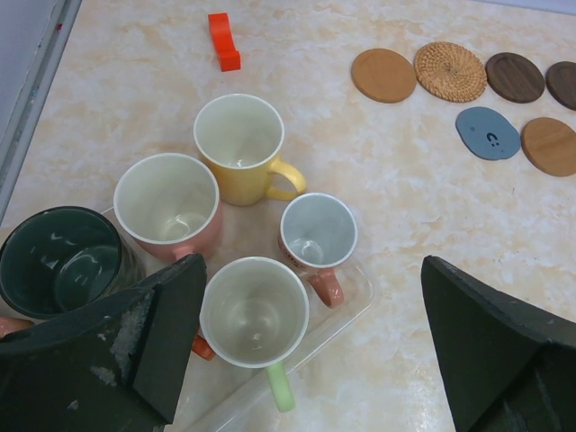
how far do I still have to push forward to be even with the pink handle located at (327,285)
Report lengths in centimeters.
Roughly 9.1 cm ahead of the tips.

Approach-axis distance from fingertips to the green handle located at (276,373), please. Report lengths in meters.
It's 0.015 m.

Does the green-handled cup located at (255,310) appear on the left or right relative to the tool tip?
Easy: left.

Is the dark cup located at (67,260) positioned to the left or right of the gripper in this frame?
Hmm, left.

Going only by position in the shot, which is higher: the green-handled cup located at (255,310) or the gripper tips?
The gripper tips are higher in the shot.

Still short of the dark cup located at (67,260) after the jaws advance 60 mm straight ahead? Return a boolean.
true

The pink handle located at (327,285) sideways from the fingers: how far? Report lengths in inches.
Should be 0.6 in to the right.

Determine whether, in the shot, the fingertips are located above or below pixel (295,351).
In the shot, the fingertips are above pixel (295,351).

